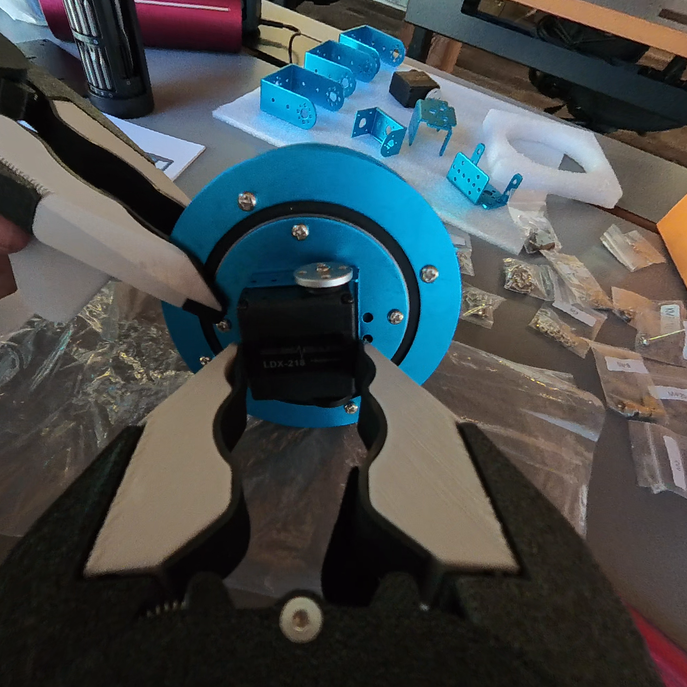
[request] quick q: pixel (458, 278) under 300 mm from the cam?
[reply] Yes.
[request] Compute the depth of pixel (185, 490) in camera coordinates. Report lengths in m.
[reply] Approximately 0.069 m.
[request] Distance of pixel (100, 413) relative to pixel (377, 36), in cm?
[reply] Approximately 56.0 cm.
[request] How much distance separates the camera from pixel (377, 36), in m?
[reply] Approximately 0.517 m.
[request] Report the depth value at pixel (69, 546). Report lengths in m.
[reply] Approximately 0.057 m.
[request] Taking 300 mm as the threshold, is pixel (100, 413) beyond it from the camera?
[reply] No.
